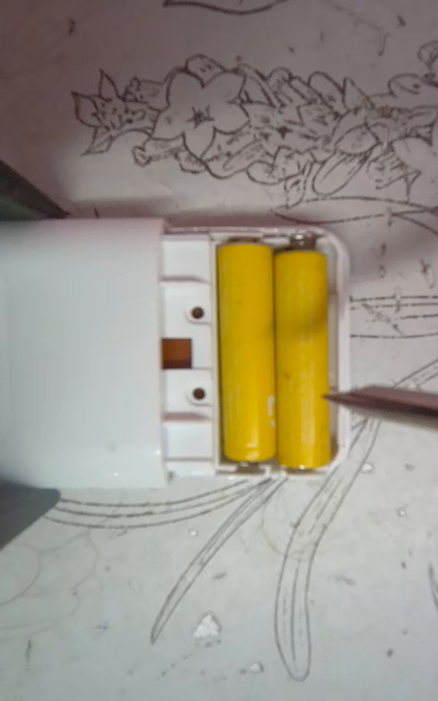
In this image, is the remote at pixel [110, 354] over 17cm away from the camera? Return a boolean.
False
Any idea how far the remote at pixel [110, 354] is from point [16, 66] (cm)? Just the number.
7.2
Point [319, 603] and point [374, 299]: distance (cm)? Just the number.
7.3
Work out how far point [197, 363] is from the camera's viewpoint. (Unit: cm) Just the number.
8.5
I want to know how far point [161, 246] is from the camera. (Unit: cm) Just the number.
8.4
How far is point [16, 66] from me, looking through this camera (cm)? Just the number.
10.3
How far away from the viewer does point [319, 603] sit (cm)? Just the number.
9.8
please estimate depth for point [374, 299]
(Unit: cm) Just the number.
9.5
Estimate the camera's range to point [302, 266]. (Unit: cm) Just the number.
8.2
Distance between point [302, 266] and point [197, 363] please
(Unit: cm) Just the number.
2.7
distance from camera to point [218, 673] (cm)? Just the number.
10.2
